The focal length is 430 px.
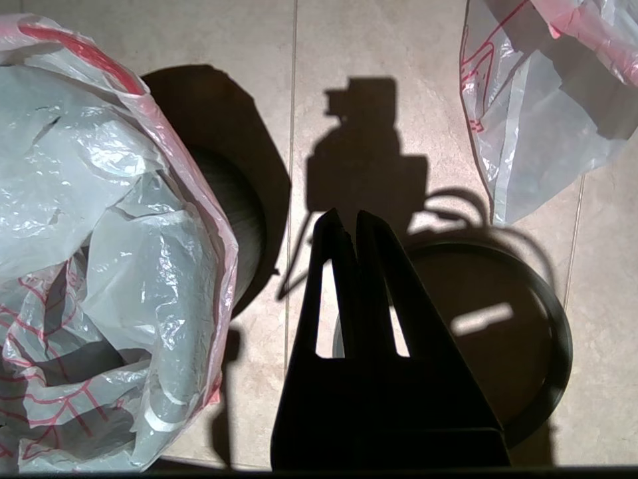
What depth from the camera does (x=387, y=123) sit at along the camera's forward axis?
450mm

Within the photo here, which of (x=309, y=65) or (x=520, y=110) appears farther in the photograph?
(x=309, y=65)

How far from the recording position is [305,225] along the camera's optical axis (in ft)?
1.58

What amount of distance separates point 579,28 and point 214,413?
0.54 meters

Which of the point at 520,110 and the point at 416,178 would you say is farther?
the point at 416,178

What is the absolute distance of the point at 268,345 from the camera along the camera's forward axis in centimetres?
51.1

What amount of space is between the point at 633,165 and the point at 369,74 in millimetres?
285

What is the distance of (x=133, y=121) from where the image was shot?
205 millimetres

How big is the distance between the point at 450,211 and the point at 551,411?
24.7 centimetres

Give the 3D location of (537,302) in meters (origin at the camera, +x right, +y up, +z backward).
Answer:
(0.238, -0.068, -0.461)

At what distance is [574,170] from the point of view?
385 millimetres

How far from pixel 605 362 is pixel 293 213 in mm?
381

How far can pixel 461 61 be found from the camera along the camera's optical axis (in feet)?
1.39

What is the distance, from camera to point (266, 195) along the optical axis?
18.86 inches

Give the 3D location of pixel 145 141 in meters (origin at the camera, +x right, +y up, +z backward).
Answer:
(-0.082, 0.046, -0.201)

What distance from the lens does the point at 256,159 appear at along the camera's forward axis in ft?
1.55

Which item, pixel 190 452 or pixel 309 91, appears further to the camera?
pixel 190 452
